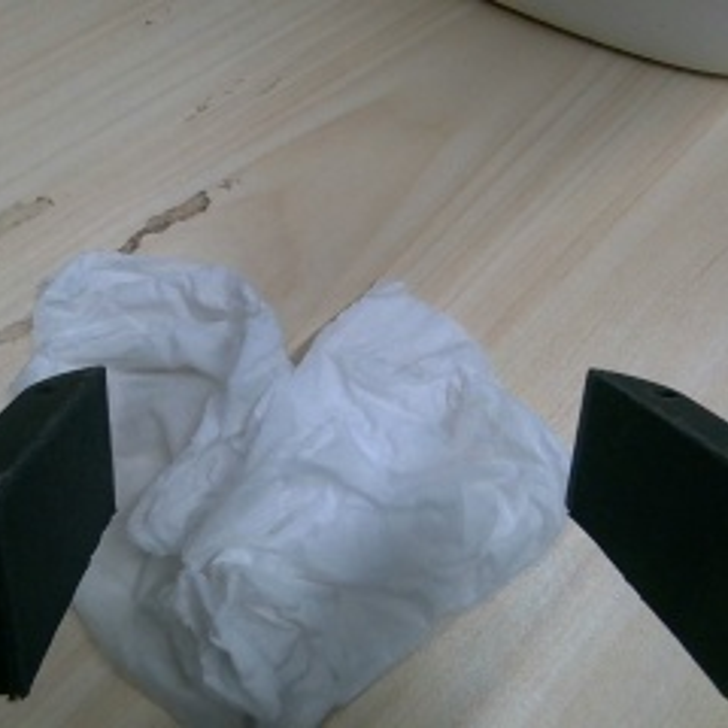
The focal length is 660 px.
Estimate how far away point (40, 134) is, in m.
0.16
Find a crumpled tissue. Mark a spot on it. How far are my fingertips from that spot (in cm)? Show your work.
Where the fingertips would meet: pixel (341, 408), depth ≈ 11.4 cm
Crumpled tissue: pixel (310, 502), depth ≈ 12.5 cm
Forward = object depth − fingertip depth = 12.5 − 11.4 = 1.1 cm
Right of the fingertips ≈ -0.5 cm
Down from the fingertips ≈ 1.9 cm
Straight-line distance = √(forward² + right² + down²) = √(1.1² + (-0.5)² + 1.9²) = 2.3 cm
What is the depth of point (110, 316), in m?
0.15
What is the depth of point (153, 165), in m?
0.16
